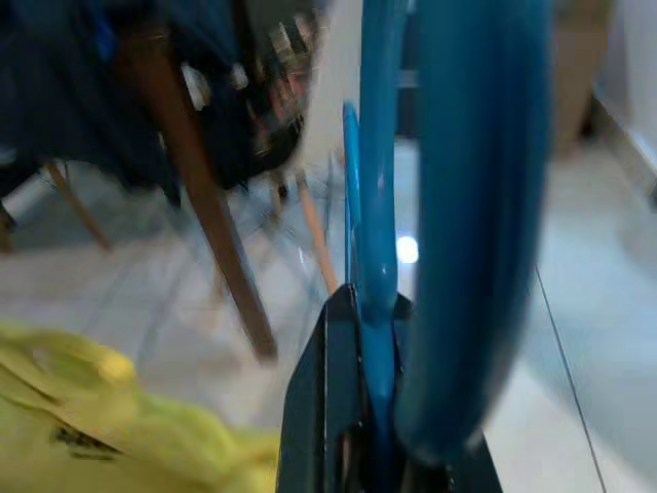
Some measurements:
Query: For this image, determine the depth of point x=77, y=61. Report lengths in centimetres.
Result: 44.8 cm or so.
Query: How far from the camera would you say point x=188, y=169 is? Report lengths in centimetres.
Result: Estimated at 61.2 cm.
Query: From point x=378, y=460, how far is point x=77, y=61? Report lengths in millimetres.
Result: Around 525 mm, point to point.
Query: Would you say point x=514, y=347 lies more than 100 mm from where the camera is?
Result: No
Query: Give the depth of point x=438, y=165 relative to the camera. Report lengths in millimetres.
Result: Somewhere near 49 mm.
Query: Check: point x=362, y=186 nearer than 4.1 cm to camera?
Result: No
